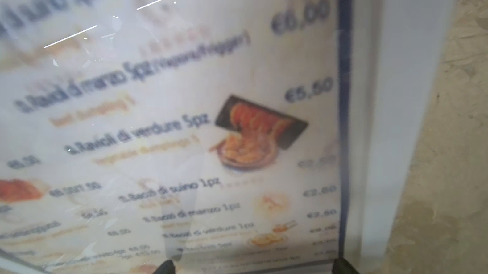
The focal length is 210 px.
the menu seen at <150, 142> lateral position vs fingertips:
3cm to the left
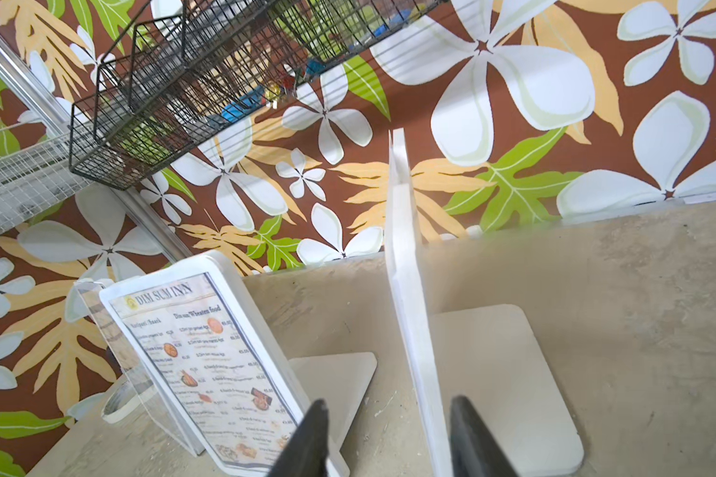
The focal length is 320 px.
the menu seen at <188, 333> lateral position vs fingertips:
16cm to the left
